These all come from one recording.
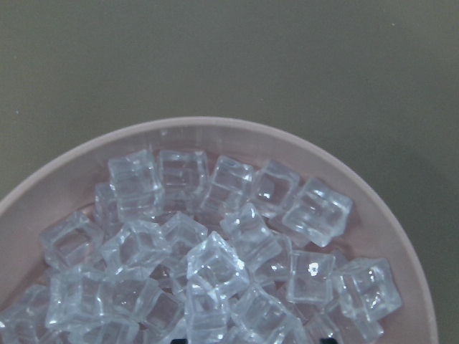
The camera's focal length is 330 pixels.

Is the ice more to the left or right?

right

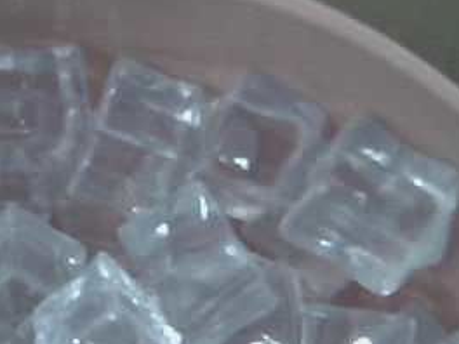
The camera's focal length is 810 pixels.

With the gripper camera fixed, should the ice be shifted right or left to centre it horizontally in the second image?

left

